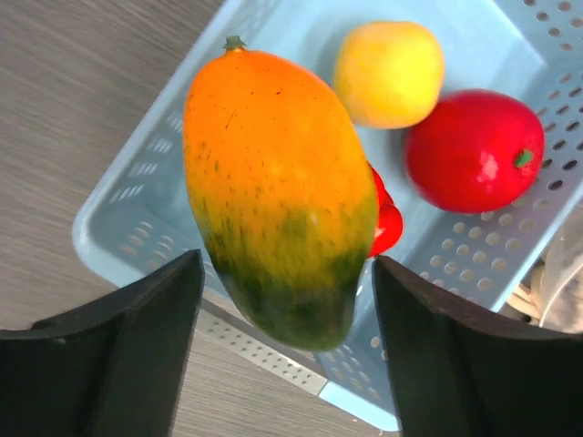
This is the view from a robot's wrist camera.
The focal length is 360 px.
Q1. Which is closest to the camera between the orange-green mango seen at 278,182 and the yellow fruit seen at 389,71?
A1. Looks like the orange-green mango.

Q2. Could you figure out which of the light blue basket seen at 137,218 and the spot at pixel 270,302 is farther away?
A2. I think the light blue basket seen at 137,218.

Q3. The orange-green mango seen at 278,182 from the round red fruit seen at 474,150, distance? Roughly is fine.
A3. approx 141 mm

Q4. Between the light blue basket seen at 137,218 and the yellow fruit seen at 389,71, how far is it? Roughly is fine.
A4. 160 mm or so.

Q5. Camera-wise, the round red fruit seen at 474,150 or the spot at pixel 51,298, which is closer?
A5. the round red fruit seen at 474,150

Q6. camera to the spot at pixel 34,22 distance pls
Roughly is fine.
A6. 203 mm from the camera.

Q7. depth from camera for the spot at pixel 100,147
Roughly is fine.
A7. It's roughly 221 mm from the lens.

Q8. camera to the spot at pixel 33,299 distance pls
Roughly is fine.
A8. The spot at pixel 33,299 sits about 227 mm away.

